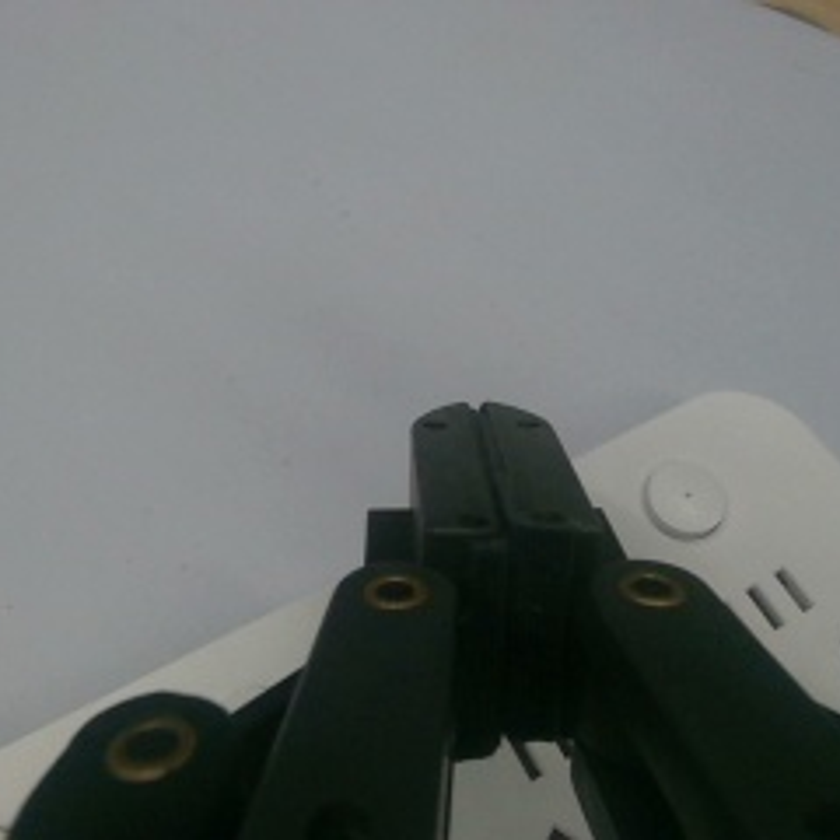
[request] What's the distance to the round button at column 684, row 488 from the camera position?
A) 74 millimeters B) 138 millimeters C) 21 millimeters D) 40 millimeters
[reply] B)
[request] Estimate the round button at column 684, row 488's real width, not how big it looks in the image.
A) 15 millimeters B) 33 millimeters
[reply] A)
